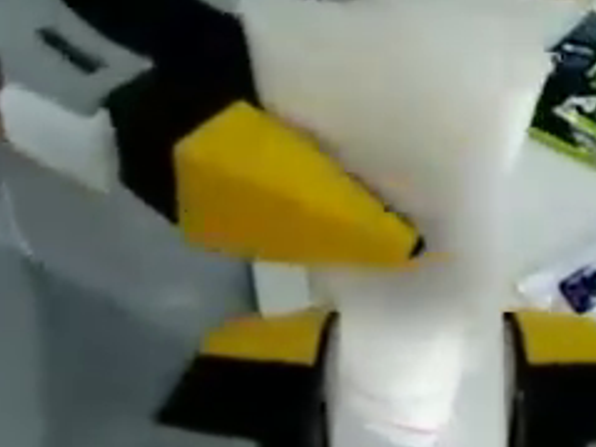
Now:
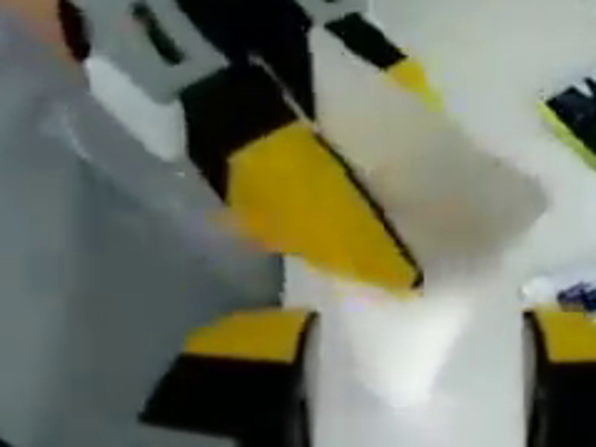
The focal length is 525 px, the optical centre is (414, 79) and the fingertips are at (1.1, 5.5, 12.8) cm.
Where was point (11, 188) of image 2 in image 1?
out of view
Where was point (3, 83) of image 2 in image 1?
out of view
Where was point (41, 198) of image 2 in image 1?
out of view
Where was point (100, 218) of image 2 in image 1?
[58, 312]
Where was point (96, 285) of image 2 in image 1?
[66, 381]
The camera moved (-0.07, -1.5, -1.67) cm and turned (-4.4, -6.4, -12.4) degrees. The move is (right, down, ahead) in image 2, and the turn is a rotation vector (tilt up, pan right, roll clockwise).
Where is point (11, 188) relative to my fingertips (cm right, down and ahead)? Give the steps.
Same point in image 1: out of view, so can't triangulate
Depth ~ 17.7 cm
Right of the camera ~ -17.8 cm
Down from the camera ~ 4.8 cm
Offset = (right, down, depth) - fingertips = (-17.8, 4.8, 17.7) - (1.1, 5.5, 12.8) = (-18.9, -0.7, 4.9) cm
Is that point where the fingertips would close? no
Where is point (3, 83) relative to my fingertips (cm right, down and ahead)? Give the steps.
Same point in image 1: out of view, so can't triangulate
Depth ~ 18.5 cm
Right of the camera ~ -18.8 cm
Down from the camera ~ 0.2 cm
Offset = (right, down, depth) - fingertips = (-18.8, 0.2, 18.5) - (1.1, 5.5, 12.8) = (-19.9, -5.3, 5.7) cm
Is that point where the fingertips would close? no
